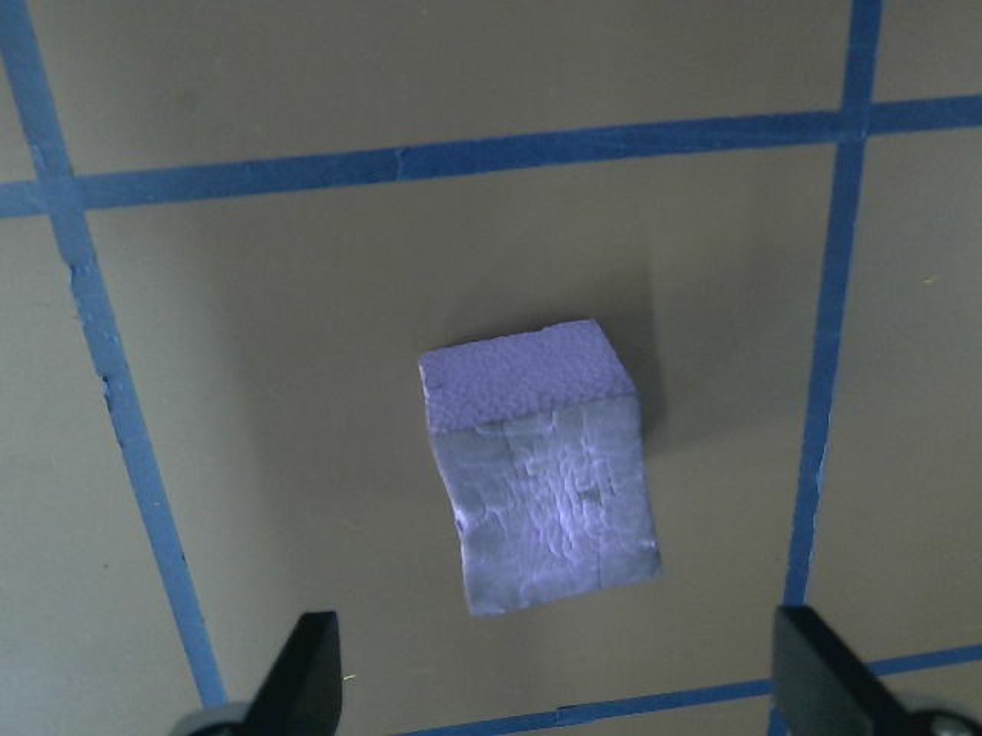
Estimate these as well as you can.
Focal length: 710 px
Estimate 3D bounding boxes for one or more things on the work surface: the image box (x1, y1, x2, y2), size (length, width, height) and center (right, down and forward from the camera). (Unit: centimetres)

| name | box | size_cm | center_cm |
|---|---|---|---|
| purple block | [420, 320, 660, 615] | [6.3, 5.6, 5.9] | [1.3, 2.6, 22.1] |

